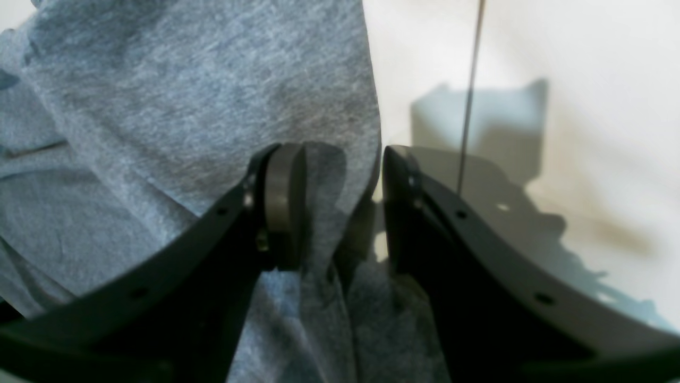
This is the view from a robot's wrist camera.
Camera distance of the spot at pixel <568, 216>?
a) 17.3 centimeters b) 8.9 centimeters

b

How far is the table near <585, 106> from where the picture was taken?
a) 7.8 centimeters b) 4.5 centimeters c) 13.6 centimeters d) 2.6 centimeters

a

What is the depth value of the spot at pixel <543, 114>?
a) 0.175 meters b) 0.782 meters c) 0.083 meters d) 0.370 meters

c

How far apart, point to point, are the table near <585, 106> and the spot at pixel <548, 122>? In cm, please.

0.9 centimeters.

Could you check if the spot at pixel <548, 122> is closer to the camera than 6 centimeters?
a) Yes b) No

b

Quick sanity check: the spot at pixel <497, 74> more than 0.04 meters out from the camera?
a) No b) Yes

b

